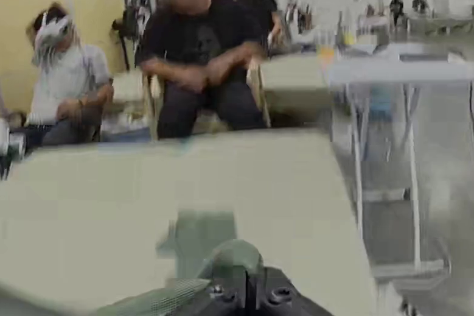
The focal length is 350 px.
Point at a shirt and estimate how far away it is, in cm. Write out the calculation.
Location: (181, 39)
Edge pixels: (138, 46), (252, 19)
Apparent span = sqrt((252 - 138)**2 + (46 - 19)**2) = 117 px
True span ~ 52.8 cm
Depth = focal length * true span / apparent span = 350 * 52.8 / 117 = 157.9 cm
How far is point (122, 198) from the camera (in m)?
0.75
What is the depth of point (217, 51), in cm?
146.2
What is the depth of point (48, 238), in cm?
61.0
